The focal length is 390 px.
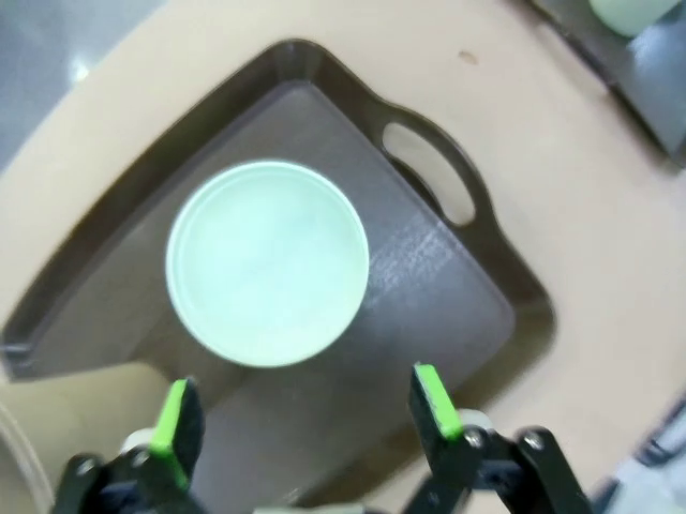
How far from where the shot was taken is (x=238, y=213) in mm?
227

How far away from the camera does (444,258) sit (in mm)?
256

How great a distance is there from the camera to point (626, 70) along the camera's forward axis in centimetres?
24.8

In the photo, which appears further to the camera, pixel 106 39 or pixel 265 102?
pixel 106 39

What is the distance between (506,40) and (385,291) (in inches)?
9.08

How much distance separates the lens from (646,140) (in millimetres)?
250

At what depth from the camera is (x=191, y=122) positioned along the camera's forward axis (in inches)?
9.96

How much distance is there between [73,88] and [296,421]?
36.2cm

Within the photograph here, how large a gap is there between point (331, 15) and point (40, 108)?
181.2 cm

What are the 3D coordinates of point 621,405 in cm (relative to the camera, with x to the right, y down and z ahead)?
(23.5, 11.5, 24.4)

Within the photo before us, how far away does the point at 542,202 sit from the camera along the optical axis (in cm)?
25.6

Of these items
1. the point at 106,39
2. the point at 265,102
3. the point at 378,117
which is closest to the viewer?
the point at 378,117

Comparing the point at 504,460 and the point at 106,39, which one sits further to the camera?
the point at 106,39

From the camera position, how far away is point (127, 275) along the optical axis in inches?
10.72

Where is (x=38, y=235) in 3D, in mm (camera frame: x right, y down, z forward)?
(-273, -28, 283)

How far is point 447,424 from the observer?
102 millimetres

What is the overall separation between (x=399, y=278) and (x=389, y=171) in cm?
7.4

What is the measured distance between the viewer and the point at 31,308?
266 millimetres

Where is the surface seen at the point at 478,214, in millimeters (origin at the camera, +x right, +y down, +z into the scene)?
(91, -32, 236)

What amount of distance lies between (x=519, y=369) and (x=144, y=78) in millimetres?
370

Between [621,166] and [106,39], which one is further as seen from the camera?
[106,39]

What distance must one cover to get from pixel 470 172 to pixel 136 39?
12.37 inches

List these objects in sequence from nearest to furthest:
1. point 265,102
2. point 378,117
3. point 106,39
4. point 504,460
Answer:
point 504,460 < point 378,117 < point 265,102 < point 106,39
